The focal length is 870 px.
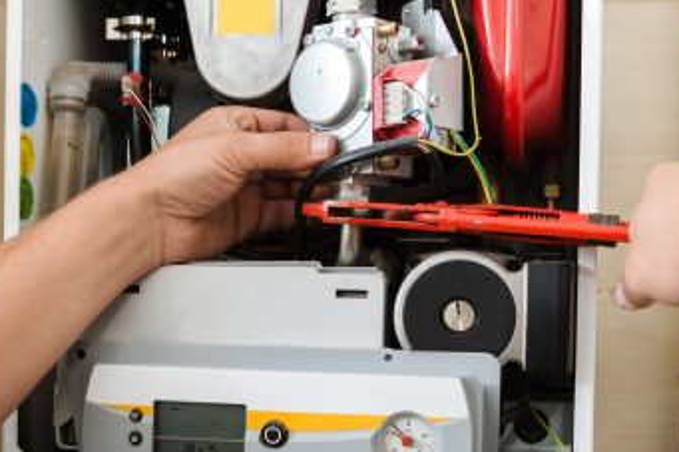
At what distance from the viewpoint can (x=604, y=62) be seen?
131 centimetres

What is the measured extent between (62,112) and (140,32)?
5.9 inches

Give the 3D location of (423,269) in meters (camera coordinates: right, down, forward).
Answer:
(0.08, 0.04, 0.87)

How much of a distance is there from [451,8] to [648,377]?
62 centimetres

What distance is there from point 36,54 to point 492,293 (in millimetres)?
571

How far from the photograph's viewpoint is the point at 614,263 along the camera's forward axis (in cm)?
127

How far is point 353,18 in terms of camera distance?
953 mm

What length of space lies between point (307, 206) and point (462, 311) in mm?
195

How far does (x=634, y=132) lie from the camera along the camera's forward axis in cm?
129

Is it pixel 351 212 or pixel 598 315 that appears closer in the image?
pixel 351 212

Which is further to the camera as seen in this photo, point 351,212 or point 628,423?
point 628,423

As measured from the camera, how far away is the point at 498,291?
0.86 m

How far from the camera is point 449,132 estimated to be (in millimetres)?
928

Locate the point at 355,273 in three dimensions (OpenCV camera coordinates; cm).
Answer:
(2, 5, 87)

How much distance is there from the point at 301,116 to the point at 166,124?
0.67 feet

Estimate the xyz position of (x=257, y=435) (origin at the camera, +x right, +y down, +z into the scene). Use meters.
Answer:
(-0.08, 0.21, 0.84)

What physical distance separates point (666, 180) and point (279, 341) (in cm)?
39

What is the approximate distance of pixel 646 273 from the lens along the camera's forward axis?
757mm

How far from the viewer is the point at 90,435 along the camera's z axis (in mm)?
876

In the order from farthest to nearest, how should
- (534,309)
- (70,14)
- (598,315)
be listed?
(598,315) > (70,14) > (534,309)

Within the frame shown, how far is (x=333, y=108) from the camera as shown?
0.92m

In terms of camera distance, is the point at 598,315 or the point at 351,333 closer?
the point at 351,333

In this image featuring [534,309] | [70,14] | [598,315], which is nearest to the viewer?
[534,309]
